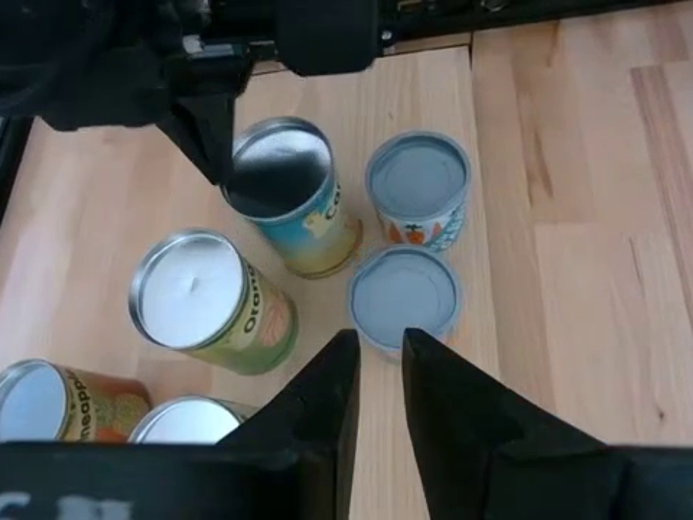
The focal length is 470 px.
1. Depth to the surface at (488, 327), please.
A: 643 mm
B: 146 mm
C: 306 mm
C
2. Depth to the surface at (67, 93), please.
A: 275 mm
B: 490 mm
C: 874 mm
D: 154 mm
D
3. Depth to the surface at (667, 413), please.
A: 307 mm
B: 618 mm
A
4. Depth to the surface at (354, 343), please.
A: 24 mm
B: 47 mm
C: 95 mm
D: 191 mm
C
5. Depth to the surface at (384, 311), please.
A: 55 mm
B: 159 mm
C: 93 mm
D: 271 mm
D
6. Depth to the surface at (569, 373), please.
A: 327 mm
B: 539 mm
A
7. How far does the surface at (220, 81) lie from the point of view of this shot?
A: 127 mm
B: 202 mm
B
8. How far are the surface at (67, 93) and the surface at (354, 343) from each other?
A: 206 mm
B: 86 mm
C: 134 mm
C
